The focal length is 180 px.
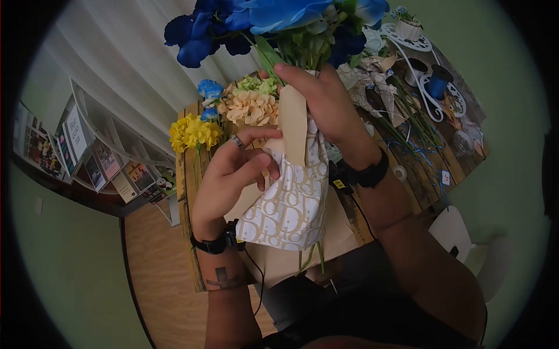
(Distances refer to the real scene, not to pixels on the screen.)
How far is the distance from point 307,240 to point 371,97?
53.2 centimetres

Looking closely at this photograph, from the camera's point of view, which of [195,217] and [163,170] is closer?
[195,217]

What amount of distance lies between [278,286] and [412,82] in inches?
36.00

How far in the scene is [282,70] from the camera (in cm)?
17.7

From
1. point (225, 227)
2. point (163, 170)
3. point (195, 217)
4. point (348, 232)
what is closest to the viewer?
point (195, 217)

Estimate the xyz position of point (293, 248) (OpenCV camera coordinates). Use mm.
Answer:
(16, 119, 271)

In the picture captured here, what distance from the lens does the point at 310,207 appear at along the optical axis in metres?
0.24

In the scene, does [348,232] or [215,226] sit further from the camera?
[348,232]

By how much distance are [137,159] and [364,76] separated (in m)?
1.18

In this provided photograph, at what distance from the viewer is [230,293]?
31.1 cm

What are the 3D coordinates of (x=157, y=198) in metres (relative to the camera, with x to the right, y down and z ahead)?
(-0.982, 0.189, 1.141)

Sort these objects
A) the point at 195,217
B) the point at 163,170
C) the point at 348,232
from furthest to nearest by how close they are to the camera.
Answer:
1. the point at 163,170
2. the point at 348,232
3. the point at 195,217

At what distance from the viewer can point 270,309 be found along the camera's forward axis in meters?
0.49

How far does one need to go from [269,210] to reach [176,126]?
0.59m

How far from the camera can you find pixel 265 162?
23.2 cm

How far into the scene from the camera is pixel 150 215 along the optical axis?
4.526 feet

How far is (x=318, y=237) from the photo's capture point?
0.29 meters

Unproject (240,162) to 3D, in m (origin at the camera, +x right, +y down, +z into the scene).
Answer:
(-0.064, -0.017, 0.262)

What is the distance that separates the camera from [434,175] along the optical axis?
0.39 meters

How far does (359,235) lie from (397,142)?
0.975 feet

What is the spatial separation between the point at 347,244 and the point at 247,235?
0.26 meters

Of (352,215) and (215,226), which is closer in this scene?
(215,226)

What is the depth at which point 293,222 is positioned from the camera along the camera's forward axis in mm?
253
